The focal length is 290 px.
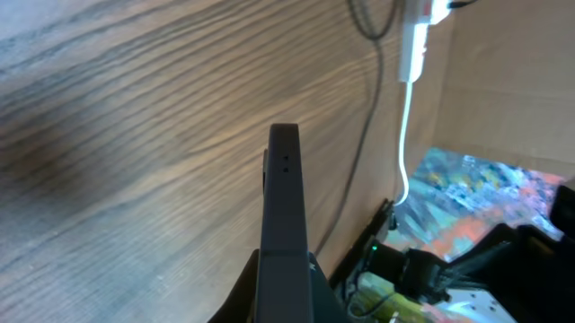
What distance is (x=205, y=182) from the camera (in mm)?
236

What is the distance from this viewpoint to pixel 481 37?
75.6 centimetres

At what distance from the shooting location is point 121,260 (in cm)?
19.5

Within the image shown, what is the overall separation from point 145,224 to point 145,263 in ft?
0.102

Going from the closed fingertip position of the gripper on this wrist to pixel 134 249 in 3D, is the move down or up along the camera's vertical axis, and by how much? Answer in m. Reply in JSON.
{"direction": "down", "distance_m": 0.027}

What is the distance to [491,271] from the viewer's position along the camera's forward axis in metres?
0.262

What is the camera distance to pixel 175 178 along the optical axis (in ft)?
0.696

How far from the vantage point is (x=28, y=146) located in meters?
0.140

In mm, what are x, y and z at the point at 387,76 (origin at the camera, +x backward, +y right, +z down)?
(-491, 168, -144)

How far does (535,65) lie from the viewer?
0.716 metres

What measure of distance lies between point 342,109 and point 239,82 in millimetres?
194

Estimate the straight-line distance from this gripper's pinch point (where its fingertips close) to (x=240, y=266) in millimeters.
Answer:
226

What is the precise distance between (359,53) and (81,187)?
349mm

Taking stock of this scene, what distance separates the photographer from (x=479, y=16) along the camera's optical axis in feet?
2.418

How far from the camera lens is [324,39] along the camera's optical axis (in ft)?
1.039

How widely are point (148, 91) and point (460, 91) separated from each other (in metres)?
0.906

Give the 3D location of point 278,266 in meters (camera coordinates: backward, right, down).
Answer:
(-0.069, -0.002, 0.025)

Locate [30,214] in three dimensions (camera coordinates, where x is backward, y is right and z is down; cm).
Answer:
(-14.8, -13.2, 2.7)

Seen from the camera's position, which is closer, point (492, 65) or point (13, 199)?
point (13, 199)

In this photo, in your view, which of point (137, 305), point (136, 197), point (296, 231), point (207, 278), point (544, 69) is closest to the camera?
point (296, 231)

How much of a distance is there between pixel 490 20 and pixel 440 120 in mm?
300

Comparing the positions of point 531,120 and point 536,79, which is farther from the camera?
point 531,120

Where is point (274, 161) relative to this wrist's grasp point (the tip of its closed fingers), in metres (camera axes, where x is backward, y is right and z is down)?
(-0.003, -0.004, -0.034)

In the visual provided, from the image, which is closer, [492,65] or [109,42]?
[109,42]

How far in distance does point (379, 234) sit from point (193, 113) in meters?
0.514

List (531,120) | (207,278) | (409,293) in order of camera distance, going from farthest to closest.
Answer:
(531,120) → (409,293) → (207,278)

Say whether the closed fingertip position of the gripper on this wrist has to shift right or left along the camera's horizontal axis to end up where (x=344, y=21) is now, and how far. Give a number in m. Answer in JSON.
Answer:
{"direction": "right", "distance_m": 0.066}
